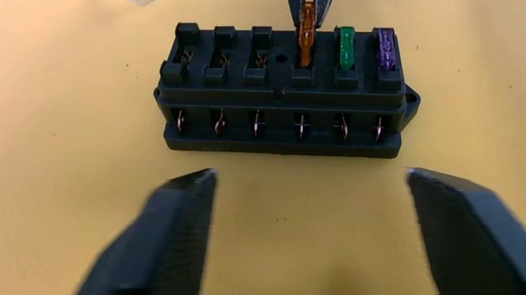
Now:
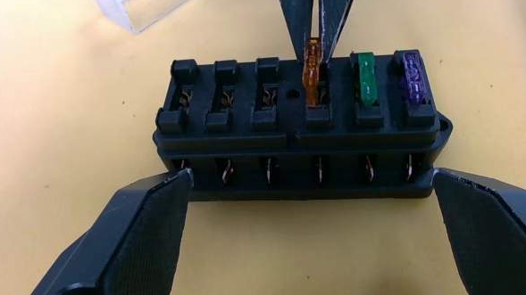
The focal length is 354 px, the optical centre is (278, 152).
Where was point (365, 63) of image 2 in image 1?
[346, 35]
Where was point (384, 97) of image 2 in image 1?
[360, 66]
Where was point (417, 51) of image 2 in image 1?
[392, 29]
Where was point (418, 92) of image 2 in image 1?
[388, 60]
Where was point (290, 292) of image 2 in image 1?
[268, 228]
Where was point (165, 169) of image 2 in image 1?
[164, 120]
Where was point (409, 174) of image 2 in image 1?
[378, 134]
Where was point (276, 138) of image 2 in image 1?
[264, 93]
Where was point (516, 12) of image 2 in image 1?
[487, 11]
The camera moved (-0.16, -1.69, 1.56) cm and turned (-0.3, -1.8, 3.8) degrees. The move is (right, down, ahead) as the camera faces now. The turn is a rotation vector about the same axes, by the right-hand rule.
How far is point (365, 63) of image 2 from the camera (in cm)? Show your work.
Same point in image 1: (346, 35)
Lens distortion: small
Corrected for the turn = (346, 35) rotated by (0.3, 1.8, -3.8) degrees = (350, 28)
Shift in y = 28 - 63 = -35 px
Pixels from centre = 28 - 152 = -124 px
Depth = (focal length · move down - pixels from centre · move ahead) / shift = (354 · (-1.69) - (-124) · 1.56) / (-35) = (-598.26 - (-193.44)) / (-35) = -404.82 / (-35) = 11.6 cm
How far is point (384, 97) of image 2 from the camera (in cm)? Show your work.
Same point in image 1: (360, 66)
Lens distortion: small
Corrected for the turn = (360, 66) rotated by (0.3, 1.8, -3.8) degrees = (366, 58)
Shift in y = 58 - 97 = -39 px
Pixels from centre = 58 - 152 = -94 px
Depth = (focal length · move down - pixels from centre · move ahead) / shift = (354 · (-1.69) - (-94) · 1.56) / (-39) = (-598.26 - (-146.64)) / (-39) = -451.62 / (-39) = 11.6 cm
